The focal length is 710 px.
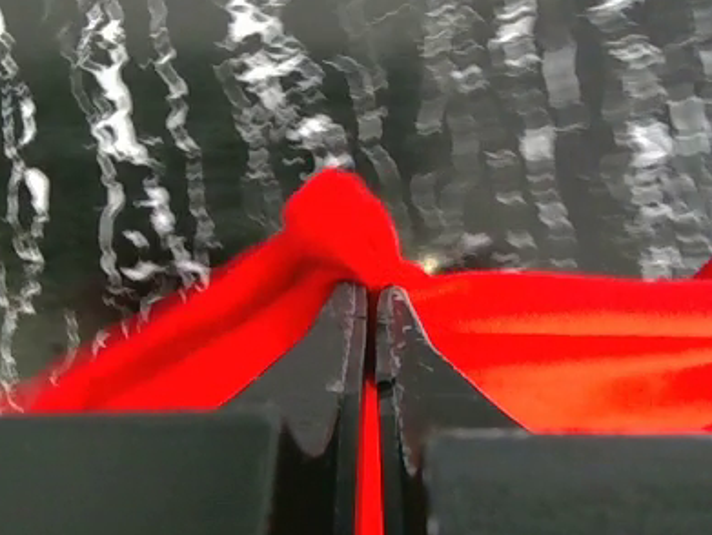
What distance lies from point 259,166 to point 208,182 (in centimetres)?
3.6

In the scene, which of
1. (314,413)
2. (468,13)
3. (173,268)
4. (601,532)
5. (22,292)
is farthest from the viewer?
(468,13)

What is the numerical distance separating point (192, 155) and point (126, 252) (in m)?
0.074

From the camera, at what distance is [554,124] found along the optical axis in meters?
0.575

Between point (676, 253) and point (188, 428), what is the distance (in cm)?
65.9

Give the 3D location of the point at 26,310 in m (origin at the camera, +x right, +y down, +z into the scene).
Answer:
(-0.192, 0.024, 0.424)

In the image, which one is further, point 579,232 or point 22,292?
point 579,232

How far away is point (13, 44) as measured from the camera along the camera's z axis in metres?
0.421

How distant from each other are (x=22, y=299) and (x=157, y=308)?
0.077m

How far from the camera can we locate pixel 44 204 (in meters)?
0.428

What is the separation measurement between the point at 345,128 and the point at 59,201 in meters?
0.195

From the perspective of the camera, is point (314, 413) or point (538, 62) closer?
point (314, 413)

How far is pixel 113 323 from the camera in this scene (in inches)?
17.40

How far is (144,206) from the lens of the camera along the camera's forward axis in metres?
0.450

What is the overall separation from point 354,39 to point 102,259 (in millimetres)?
232

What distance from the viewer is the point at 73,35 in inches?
17.10

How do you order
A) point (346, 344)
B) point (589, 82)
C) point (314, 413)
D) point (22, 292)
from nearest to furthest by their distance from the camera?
1. point (314, 413)
2. point (346, 344)
3. point (22, 292)
4. point (589, 82)

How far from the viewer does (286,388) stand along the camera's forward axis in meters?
0.090

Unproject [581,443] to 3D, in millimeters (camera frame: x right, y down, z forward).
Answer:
(11, 8, 34)

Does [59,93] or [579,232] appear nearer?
[59,93]

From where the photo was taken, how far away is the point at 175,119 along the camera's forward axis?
45.8 cm

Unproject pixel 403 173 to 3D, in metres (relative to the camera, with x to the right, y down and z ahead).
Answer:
(0.035, -0.070, 0.521)

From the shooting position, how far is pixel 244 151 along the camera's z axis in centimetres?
47.5
